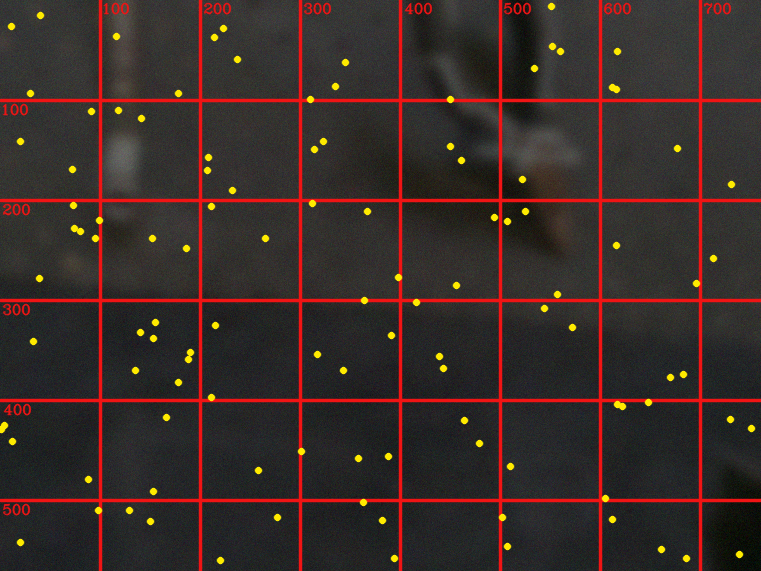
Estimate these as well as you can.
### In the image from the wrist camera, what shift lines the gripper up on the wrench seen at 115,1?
10.3 cm left; 2.2 cm up

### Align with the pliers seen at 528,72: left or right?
right

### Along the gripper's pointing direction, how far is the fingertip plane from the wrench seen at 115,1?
~23.5 cm

